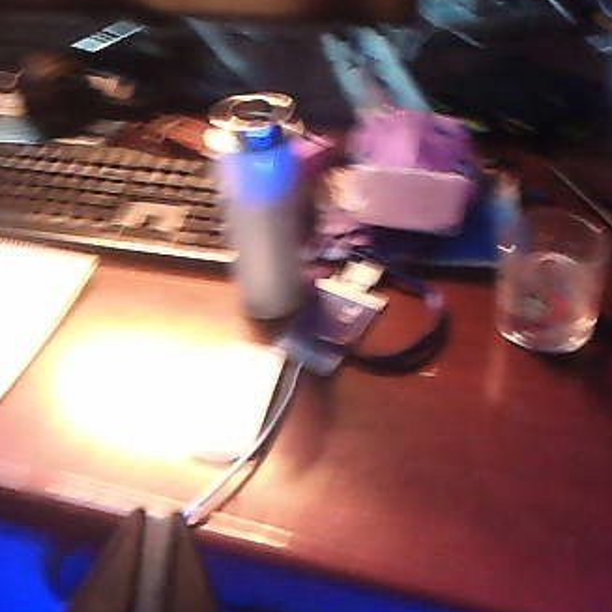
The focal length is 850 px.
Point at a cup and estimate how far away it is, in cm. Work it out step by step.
Position in the image: (554, 251)
Opposite edges: (535, 351), (561, 211)
Apparent span = sqrt((561 - 535)^2 + (351 - 211)^2) = 142 px
Real span: about 11.7 cm
Depth = focal length * real span / apparent span = 850 * 11.7 / 142 = 70.0 cm
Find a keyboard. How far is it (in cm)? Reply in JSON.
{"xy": [85, 195], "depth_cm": 90.8}
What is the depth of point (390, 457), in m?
0.626
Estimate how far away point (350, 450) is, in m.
0.636
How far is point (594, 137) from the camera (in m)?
0.954
